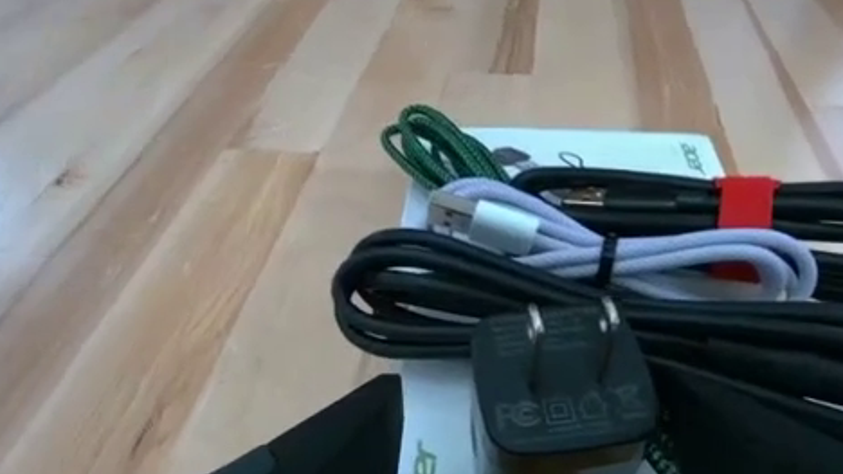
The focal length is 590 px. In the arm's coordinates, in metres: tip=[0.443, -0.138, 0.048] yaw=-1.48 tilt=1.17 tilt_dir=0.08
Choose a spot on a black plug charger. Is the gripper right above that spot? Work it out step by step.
Black plug charger: at (561, 419)
Going straight down, the gripper lands at: (542, 401)
Offset right in the picture ≈ 0.002 m
Offset up in the picture ≈ -0.007 m
Picture right, in the arm's axes = (cos(yaw), sin(yaw)) = (cos(-1.48), sin(-1.48)) = (0.091, -0.996)
Picture up, in the arm's axes = (-sin(yaw), cos(yaw)) = (0.996, 0.091)
Move = offset right × picture right + offset up × picture up = 0.002 × (0.091, -0.996) + (-0.007) × (0.996, 0.091) = (-0.007, -0.003) m
Goal = tip + move = (0.443, -0.138) + (-0.007, -0.003) = (0.436, -0.141) m
Length of the move = √((-0.007)² + (-0.003)²) = 0.008 m
Lined up (within 0.02 m)? 0.008 < 0.02, so yes
